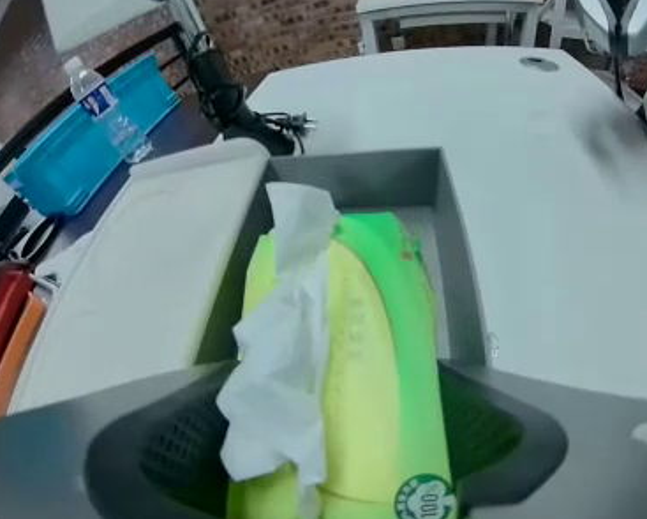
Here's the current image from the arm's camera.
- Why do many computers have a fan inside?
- The fan moves air through the computer to keep its parts from overheating.
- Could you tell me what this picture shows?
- A yellow and green pack of tissues with one tissue pulled out sits in a grey box on a white table, with a bottle, a blue tray and a black cable nearby.
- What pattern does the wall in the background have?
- Rows of bricks
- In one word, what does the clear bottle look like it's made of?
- Plastic
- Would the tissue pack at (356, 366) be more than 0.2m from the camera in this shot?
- no
